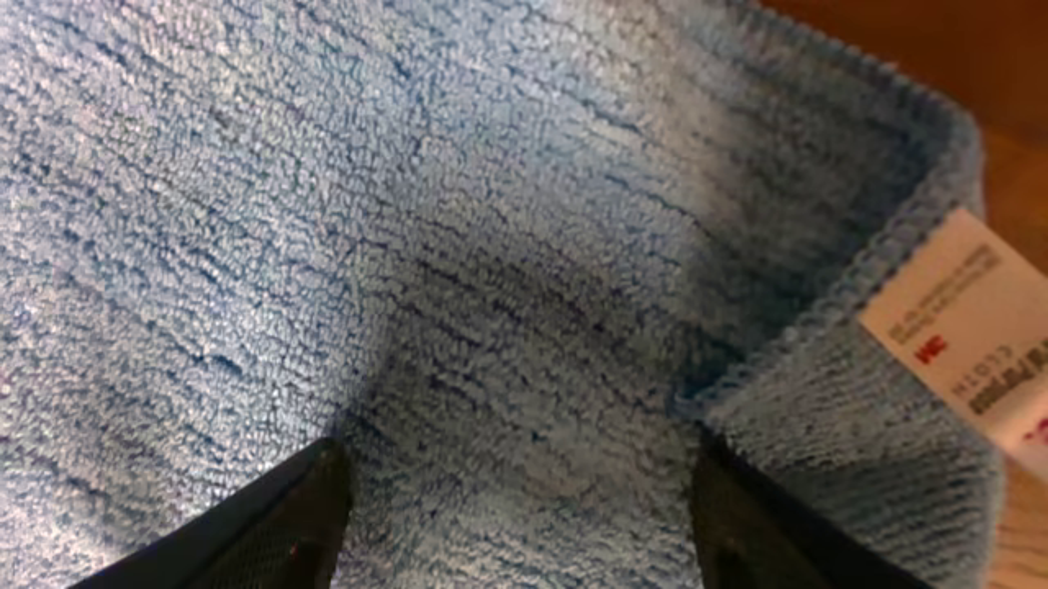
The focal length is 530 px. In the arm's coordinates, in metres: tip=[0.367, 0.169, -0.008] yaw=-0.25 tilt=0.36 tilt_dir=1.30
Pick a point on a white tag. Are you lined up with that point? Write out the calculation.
White tag: at (955, 316)
Going straight down, the gripper lands at: (518, 481)
Gap right in the image: about 0.075 m
Gap up in the image: about 0.031 m
Image right, in the arm's axes = (cos(yaw), sin(yaw)) = (cos(-0.25), sin(-0.25)) = (0.969, -0.247)
Image up, in the arm's axes = (-sin(yaw), cos(yaw)) = (0.247, 0.969)
Move = gap right * image right + gap up * image up = 0.075 * (0.969, -0.247) + 0.031 * (0.247, 0.969) = (0.080, 0.012) m
Target = tip + move = (0.367, 0.169) + (0.080, 0.012) = (0.447, 0.181) m
Distance to move = sqrt(0.080^2 + 0.012^2) = 0.081 m
Lined up (within 0.02 m)? 0.081 >= 0.02, so no
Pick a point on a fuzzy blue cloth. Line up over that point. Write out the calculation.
Fuzzy blue cloth: at (493, 236)
Going straight down, the gripper lands at: (518, 481)
Gap right in the image: about -0.005 m
Gap up in the image: about 0.044 m
Image right, in the arm's axes = (cos(yaw), sin(yaw)) = (cos(-0.25), sin(-0.25)) = (0.969, -0.247)
Image up, in the arm's axes = (-sin(yaw), cos(yaw)) = (0.247, 0.969)
Move = gap right * image right + gap up * image up = -0.005 * (0.969, -0.247) + 0.044 * (0.247, 0.969) = (0.006, 0.044) m
Target = tip + move = (0.367, 0.169) + (0.006, 0.044) = (0.373, 0.213) m
Distance to move = sqrt(0.006^2 + 0.044^2) = 0.044 m
Lined up before the move (within 0.02 m)? 0.044 >= 0.02, so no
